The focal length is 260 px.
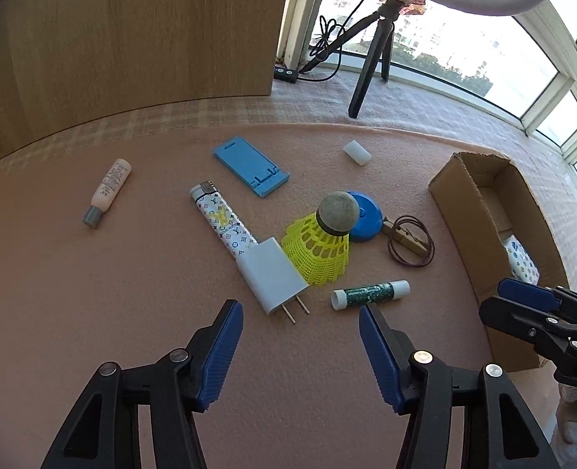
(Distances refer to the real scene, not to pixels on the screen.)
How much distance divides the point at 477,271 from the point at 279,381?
24.6 cm

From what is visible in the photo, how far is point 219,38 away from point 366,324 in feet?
1.142

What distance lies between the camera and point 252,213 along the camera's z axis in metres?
0.243

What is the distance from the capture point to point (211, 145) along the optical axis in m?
0.274

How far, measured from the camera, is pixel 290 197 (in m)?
0.260

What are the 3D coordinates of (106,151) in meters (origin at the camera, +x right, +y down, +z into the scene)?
(-0.229, -0.104, 0.249)

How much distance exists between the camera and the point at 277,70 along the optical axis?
1.189 feet

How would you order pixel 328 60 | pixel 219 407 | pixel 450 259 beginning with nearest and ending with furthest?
pixel 219 407
pixel 450 259
pixel 328 60

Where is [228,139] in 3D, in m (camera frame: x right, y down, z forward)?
(-0.072, -0.112, 0.282)

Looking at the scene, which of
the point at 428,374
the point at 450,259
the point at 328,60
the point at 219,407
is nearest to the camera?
the point at 428,374

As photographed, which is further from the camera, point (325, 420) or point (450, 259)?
point (450, 259)

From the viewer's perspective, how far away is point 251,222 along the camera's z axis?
23.8 centimetres

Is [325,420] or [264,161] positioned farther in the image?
[264,161]

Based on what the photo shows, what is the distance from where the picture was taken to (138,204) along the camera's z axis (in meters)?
0.226

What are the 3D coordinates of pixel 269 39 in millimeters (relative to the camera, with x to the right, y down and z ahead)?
(-29, -258, 266)

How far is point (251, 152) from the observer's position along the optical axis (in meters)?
0.273

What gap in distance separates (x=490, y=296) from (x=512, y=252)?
8.9cm

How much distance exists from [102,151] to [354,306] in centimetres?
34.0

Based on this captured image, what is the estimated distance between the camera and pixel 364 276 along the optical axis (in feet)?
0.763

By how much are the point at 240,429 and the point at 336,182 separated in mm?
261

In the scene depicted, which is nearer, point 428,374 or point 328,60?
point 428,374

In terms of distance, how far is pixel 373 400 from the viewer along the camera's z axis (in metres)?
0.179

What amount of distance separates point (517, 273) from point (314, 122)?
350 millimetres
